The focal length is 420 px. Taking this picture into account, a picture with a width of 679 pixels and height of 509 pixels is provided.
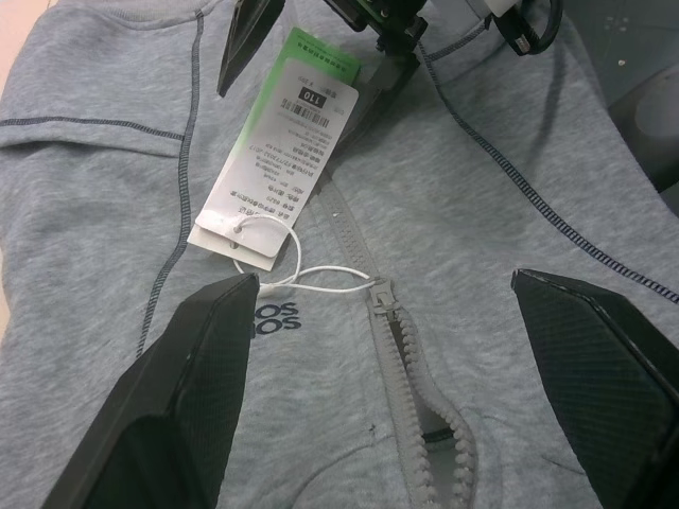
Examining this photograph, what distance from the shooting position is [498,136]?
0.684ft

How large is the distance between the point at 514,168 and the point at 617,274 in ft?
0.212

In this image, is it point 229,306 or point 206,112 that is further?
point 206,112

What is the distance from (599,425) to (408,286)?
109 millimetres

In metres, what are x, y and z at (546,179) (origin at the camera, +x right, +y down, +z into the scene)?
(0.097, -0.036, 0.194)

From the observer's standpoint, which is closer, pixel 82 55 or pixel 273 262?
pixel 273 262

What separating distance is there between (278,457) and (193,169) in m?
0.150

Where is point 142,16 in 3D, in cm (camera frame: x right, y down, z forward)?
(-13.7, -16.8, 28.9)

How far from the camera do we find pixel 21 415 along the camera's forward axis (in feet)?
0.523

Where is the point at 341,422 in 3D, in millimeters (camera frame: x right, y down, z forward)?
(1, 58, 145)

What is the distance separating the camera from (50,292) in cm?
18.5

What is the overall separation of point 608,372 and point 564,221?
0.134 metres

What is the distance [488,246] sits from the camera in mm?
182

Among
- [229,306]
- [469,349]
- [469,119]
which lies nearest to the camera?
[229,306]

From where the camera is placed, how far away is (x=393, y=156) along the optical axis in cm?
21.3

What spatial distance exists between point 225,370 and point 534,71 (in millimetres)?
231

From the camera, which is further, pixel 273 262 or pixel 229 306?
pixel 273 262

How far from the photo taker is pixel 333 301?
0.582ft

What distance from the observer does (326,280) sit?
0.600 feet

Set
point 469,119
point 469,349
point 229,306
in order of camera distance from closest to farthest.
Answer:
point 229,306 < point 469,349 < point 469,119

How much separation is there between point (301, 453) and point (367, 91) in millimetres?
169

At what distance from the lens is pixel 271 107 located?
21.3 cm

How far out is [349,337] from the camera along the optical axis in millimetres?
166
